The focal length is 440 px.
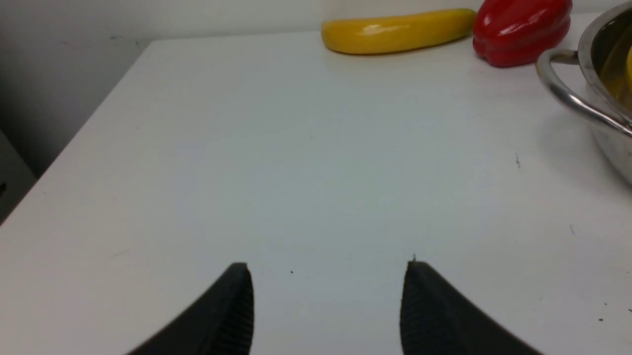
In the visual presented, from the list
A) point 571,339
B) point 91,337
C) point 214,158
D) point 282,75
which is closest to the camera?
point 571,339

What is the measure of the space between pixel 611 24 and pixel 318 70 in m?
0.261

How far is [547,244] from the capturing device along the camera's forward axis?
282 mm

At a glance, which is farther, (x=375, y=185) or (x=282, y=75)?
(x=282, y=75)

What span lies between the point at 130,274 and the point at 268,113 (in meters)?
0.195

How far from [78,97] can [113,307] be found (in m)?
0.492

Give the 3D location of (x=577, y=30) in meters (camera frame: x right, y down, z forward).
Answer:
(0.280, -0.165, 0.483)

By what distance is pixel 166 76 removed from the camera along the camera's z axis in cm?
49.8

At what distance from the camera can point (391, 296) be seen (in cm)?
26.4

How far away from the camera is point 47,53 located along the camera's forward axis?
61.4 centimetres

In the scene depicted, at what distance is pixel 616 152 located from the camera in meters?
0.288

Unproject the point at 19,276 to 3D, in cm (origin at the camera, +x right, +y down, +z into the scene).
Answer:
(-20.0, 6.3, 30.1)

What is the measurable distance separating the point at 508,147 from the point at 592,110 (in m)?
0.099

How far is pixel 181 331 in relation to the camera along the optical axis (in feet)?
0.270

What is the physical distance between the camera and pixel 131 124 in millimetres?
429

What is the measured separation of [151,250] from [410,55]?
1.086 ft

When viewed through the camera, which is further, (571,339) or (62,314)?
(62,314)

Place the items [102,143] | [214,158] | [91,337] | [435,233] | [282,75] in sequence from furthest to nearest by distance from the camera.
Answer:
[282,75] → [102,143] → [214,158] → [435,233] → [91,337]

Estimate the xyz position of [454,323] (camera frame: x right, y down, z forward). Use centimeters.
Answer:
(2.5, 2.6, 8.4)

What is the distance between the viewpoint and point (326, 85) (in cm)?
45.1

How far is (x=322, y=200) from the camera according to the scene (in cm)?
32.8

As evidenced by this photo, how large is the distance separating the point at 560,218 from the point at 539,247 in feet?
0.103

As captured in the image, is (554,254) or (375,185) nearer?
(554,254)
